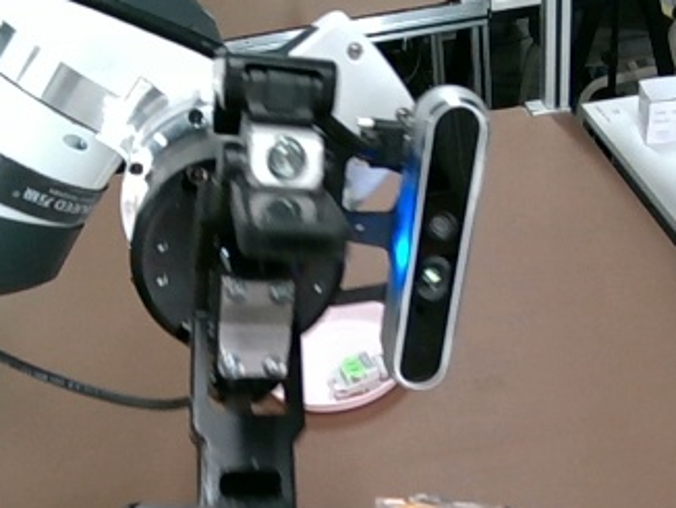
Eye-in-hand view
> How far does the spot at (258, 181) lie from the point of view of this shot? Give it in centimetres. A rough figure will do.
23 cm.
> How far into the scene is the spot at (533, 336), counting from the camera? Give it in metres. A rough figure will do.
0.90 m.
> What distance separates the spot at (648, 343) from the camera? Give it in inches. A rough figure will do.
34 in.
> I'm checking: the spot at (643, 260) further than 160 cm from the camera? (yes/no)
No.
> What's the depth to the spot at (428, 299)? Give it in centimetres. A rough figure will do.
26 cm.
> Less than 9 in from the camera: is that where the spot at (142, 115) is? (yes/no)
No.
